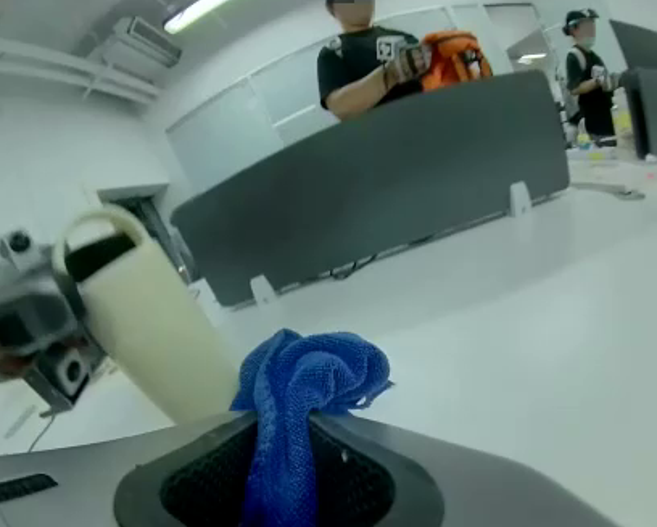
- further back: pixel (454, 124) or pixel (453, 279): Pixel (454, 124).
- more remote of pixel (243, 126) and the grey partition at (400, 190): Pixel (243, 126).
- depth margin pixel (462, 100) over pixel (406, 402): 7.5 inches.
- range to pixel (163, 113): 87.1 inches.
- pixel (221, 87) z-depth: 85.8 inches.
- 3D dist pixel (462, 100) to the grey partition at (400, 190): 7.7 inches.
